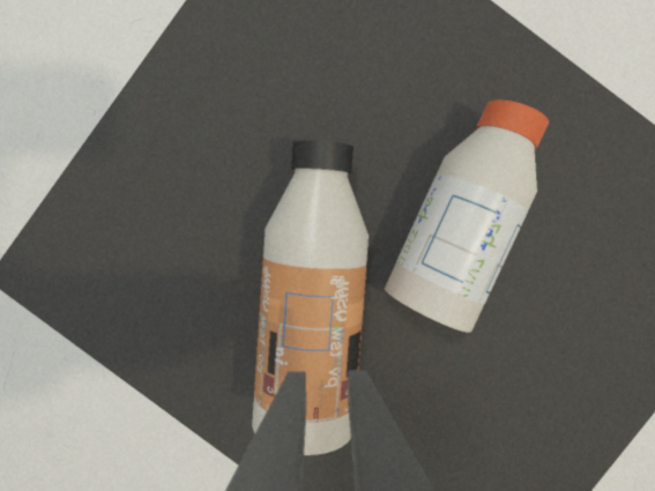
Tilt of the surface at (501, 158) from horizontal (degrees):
28
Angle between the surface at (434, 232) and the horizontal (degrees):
47
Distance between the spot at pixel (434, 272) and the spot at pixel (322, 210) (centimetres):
5.8
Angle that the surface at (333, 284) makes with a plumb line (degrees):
69
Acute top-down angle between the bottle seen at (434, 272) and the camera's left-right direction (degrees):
66
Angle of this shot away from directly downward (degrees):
7
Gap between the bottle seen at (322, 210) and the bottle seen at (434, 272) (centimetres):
1.1
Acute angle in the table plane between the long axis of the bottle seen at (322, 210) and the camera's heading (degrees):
7
